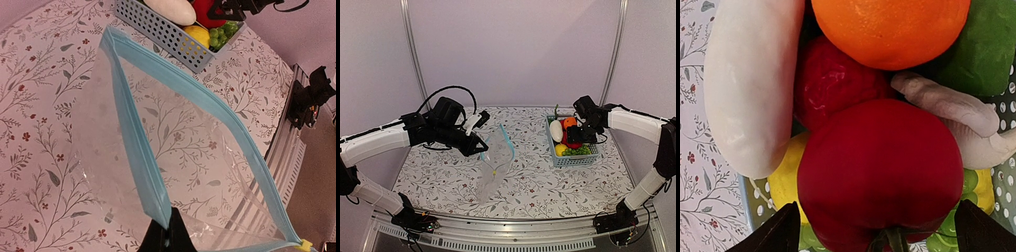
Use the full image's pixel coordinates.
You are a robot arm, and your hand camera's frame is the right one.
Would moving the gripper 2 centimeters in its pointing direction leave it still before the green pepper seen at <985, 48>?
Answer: Yep
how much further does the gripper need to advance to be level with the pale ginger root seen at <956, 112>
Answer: Roughly 0.7 inches
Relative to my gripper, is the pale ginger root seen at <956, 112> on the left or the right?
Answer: Right
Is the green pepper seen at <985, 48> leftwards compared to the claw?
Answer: Nope
